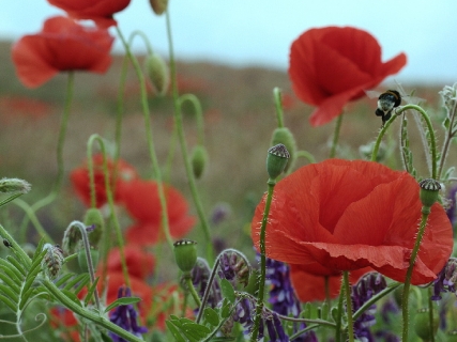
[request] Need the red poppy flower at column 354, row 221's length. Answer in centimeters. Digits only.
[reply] 6.8
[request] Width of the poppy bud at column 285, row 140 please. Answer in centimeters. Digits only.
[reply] 1.0
